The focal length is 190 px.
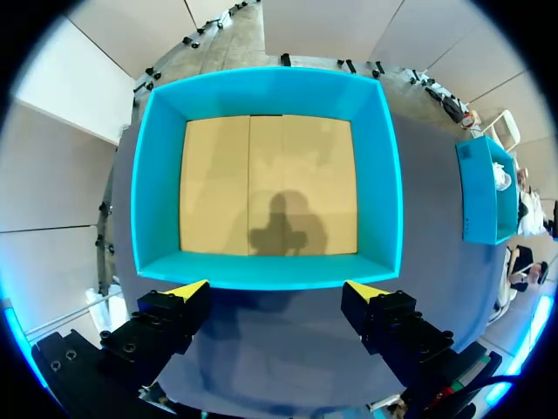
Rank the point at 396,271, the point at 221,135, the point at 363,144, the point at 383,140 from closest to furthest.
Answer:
the point at 396,271 < the point at 383,140 < the point at 363,144 < the point at 221,135

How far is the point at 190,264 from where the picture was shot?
0.839 feet

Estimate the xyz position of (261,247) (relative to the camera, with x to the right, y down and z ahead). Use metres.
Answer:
(-0.030, 0.062, 0.339)

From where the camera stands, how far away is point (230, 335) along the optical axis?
34.3 cm

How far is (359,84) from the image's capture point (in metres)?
0.215

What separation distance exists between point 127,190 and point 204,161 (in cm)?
22.7

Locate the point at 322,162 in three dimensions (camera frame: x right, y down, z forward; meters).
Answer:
(0.086, -0.099, 0.340)

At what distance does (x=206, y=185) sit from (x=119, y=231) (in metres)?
0.284

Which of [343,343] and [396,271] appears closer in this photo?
[396,271]

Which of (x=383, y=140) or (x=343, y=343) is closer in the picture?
(x=383, y=140)

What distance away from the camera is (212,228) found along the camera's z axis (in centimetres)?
33.8

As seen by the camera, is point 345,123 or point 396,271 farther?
point 345,123

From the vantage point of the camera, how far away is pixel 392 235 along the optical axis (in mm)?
217

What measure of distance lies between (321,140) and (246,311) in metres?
0.378

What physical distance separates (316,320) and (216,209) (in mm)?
312

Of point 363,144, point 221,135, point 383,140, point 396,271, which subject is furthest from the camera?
point 221,135

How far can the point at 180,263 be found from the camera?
258mm

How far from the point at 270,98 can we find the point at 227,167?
15.3 centimetres

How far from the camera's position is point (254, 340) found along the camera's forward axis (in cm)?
34.4

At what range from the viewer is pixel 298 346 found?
1.129 feet

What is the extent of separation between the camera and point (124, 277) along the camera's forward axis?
341 millimetres

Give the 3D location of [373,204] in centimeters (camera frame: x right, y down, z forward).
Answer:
(15.9, -1.6, 27.7)

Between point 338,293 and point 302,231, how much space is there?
15.5cm
